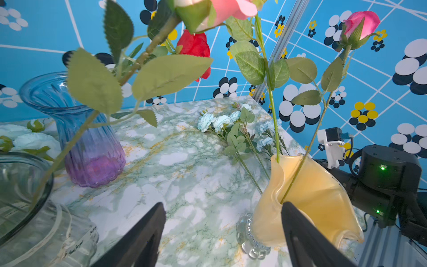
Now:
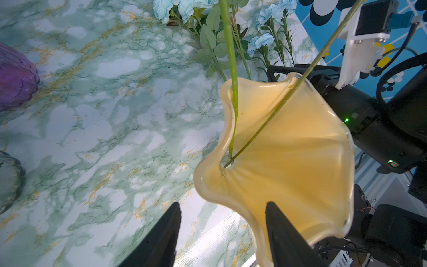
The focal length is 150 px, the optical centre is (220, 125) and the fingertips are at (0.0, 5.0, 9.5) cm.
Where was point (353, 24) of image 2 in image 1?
[324, 136]
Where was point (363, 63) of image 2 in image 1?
[337, 155]
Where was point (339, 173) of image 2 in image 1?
[344, 206]
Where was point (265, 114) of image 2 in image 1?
[290, 178]
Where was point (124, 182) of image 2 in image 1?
[173, 257]
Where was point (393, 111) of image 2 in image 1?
[362, 178]
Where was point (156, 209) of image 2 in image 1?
out of view
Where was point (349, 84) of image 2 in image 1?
[335, 167]
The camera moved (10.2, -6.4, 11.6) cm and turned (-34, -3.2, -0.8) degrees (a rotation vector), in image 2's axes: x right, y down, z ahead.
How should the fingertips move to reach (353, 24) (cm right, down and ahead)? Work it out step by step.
Match in image 1: (324, 136)
Lens distortion: small, but non-square pixels can throw off triangulation
Depth ≈ 17.6 cm
Right of the camera ≈ 15.8 cm
Down from the camera ≈ -11.1 cm
From the fingertips = (right, down, depth) − fingertips = (15.8, -11.1, 17.6) − (0.0, 5.0, 9.5) = (15.8, -16.1, 8.1) cm
Between the fingers? no
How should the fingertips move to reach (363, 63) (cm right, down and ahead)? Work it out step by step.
Match in image 1: (337, 155)
Lens distortion: small
Without the rotation = (337, 155) rotated by (34, 3.2, 0.8) degrees = (359, 63)
Disparity in x = 359 − 363 = -4 px, too small to triangulate
Depth ≈ 19.1 cm
Right of the camera ≈ 18.2 cm
Down from the camera ≈ -7.4 cm
From the fingertips = (right, down, depth) − fingertips = (18.2, -7.4, 19.1) − (0.0, 5.0, 9.5) = (18.2, -12.4, 9.6) cm
Between the fingers? no
